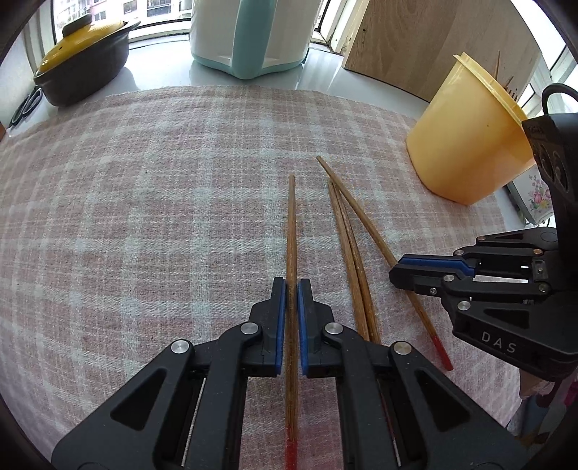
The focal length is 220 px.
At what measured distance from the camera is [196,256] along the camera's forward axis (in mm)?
128

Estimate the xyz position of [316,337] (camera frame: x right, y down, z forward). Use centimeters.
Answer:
(1.0, 4.1, 7.6)

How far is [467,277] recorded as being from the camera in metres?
0.096

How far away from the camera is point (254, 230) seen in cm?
14.4

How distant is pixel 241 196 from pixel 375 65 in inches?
13.84

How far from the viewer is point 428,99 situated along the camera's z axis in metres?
0.347

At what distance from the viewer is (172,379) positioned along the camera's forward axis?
0.049m

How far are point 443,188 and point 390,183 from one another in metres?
0.070

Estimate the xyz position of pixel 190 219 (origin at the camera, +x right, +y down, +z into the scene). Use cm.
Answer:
(-6.6, -0.6, 13.7)

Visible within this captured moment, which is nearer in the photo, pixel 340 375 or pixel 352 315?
pixel 340 375

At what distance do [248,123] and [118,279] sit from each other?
6.49 inches

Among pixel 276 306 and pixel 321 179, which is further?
pixel 321 179

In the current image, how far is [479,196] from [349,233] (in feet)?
0.650

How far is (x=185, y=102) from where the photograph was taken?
0.591 ft

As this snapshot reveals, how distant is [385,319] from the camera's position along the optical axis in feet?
0.458

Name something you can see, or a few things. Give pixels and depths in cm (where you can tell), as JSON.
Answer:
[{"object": "pink plaid cloth", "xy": [144, 202], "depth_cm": 13.2}, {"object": "wooden board", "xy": [433, 39]}, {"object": "yellow lid", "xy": [80, 41]}, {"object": "yellow cup", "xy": [466, 133], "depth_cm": 13.8}]

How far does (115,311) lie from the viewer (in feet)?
0.326

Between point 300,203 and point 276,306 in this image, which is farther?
point 300,203
